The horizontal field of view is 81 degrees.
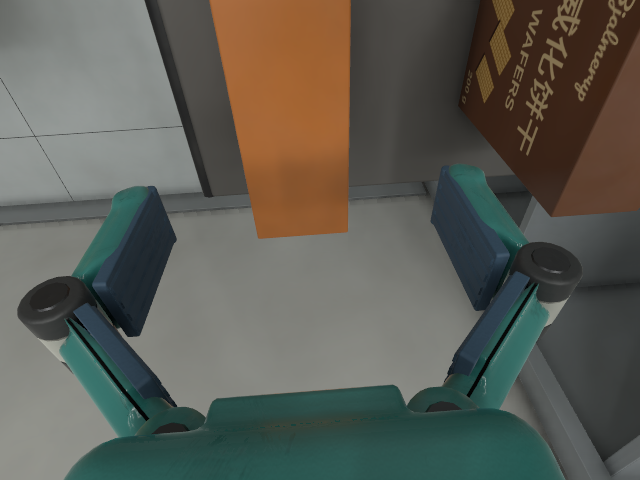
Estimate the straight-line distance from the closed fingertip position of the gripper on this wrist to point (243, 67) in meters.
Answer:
0.07

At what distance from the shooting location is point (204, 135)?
360 mm

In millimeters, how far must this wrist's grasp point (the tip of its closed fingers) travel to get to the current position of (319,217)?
83

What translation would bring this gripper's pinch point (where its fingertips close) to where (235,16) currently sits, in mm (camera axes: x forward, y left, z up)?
(12, 27, 75)

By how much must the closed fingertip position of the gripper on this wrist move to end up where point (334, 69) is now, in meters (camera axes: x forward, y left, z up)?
(0.028, -0.013, 0.061)

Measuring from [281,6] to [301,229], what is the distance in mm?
115

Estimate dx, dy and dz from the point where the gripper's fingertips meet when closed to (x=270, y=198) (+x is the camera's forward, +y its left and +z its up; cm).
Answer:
(7.2, 2.1, 0.9)

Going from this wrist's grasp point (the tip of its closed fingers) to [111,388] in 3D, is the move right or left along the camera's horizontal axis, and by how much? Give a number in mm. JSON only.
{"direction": "left", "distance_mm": 37}

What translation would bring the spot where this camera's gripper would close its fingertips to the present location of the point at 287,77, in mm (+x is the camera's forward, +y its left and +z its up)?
(29, 8, 58)

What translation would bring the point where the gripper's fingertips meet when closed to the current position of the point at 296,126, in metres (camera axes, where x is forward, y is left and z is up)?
(0.045, 0.005, 0.041)

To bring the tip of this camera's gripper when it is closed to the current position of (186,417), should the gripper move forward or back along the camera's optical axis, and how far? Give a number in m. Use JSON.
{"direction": "back", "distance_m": 0.068}

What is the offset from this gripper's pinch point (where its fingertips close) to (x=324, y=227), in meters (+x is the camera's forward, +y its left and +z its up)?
(0.088, -0.009, -0.006)

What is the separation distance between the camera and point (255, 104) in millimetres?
172

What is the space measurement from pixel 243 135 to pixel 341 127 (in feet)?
0.16

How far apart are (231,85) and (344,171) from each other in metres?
0.07

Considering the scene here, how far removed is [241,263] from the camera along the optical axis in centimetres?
95.3

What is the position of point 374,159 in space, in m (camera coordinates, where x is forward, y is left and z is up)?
(0.390, -0.057, 0.084)

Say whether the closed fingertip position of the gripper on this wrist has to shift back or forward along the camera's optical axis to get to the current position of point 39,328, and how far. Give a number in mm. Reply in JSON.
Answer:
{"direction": "back", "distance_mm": 49}

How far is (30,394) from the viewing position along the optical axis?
0.71m

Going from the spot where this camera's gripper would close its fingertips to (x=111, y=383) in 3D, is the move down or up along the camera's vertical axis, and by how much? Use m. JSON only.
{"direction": "down", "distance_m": 0.043}
